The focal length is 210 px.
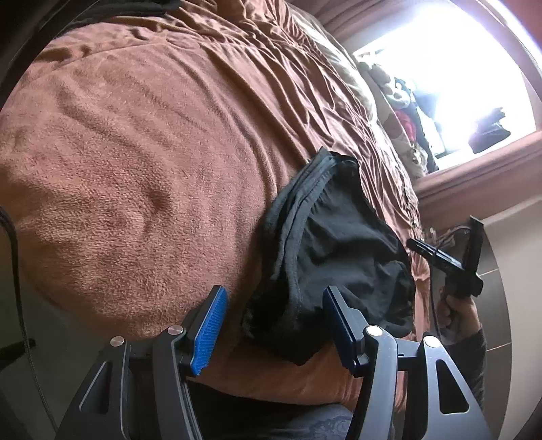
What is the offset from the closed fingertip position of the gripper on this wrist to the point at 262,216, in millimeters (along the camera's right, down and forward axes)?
(-7, -48, 29)

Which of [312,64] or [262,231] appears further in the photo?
[312,64]

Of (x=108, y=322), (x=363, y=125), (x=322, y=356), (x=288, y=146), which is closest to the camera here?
(x=108, y=322)

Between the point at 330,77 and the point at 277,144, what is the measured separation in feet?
2.254

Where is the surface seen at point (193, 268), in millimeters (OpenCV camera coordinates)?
(-42, 19, 105)

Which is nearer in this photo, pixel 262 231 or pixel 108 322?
pixel 108 322

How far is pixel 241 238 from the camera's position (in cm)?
13.8

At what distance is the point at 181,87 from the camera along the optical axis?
135mm

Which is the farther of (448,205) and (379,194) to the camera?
(448,205)

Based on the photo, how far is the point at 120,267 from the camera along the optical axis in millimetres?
76

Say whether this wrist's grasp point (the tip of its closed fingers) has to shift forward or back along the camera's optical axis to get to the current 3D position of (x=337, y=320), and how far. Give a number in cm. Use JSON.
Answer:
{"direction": "back", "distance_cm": 4.2}

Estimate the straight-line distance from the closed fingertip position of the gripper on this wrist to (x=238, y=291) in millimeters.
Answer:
22

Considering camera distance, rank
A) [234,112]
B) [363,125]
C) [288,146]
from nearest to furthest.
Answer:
[234,112]
[288,146]
[363,125]

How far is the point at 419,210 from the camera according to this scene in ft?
4.963

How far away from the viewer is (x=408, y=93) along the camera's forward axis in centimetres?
130.2

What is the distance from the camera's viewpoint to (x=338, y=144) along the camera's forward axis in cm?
36.5

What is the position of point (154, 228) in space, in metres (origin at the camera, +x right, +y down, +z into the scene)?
(-0.059, -0.003, 0.093)

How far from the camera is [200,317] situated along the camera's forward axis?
0.271ft

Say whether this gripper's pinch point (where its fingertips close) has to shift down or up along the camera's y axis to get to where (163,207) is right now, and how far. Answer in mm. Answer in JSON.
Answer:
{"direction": "up", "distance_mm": 49}

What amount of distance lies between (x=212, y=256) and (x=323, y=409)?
0.618 ft

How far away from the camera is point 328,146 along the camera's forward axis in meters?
0.334

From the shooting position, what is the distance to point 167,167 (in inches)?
4.22

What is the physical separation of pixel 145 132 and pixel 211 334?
12.3cm

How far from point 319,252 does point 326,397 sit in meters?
0.143

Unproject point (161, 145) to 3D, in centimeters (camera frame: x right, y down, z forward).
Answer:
(-7.0, -5.6, 10.9)

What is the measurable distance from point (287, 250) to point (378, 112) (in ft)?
5.347

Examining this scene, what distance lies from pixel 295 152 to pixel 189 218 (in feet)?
0.507
